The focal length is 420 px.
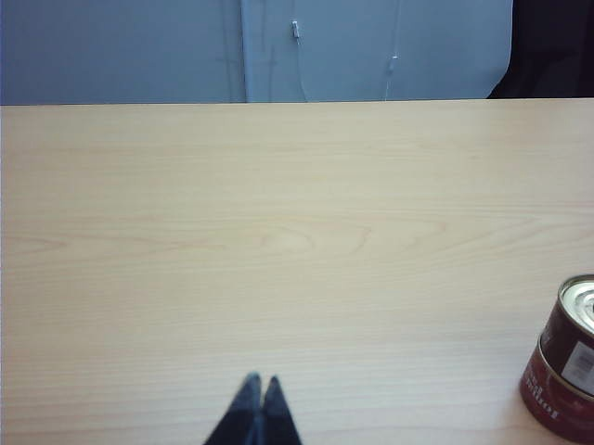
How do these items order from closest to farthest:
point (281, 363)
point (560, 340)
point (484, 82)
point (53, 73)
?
point (560, 340) → point (281, 363) → point (53, 73) → point (484, 82)

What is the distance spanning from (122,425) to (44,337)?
0.096 m

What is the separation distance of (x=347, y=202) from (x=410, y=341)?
0.182 m

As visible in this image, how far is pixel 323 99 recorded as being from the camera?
6.358 feet

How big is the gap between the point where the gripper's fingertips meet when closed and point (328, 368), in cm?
17.9

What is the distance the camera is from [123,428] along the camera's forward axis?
0.231m

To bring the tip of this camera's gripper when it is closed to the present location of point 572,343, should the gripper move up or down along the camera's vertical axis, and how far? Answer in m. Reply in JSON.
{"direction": "down", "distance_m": 0.020}

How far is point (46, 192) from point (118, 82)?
1554 mm

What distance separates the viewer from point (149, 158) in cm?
51.3

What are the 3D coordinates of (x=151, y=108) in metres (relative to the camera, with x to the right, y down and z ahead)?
(-0.240, -0.180, 0.664)

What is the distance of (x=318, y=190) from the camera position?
0.452 m

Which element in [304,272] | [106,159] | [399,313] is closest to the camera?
[399,313]

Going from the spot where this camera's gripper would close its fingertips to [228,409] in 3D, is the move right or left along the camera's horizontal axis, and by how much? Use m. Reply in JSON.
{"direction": "left", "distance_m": 0.034}

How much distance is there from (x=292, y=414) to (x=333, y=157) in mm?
346

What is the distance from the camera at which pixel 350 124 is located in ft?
2.031

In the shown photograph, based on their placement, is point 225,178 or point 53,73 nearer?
point 225,178

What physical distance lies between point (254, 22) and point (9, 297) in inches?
65.24

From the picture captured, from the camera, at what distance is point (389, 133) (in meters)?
0.588

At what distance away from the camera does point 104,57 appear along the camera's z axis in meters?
1.730

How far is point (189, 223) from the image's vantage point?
1.302 feet

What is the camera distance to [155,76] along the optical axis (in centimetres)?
179.8

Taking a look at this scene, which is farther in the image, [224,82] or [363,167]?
[224,82]

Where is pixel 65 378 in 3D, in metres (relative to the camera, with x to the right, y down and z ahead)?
(-0.145, 0.094, 0.257)

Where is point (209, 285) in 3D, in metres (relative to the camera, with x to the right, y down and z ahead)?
(-0.074, 0.048, 0.327)

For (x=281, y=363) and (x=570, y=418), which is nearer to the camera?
(x=570, y=418)

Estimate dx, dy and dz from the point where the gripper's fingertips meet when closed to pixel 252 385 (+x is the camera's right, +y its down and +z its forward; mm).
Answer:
(-22, 59, 159)

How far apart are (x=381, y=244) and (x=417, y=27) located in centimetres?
170.6
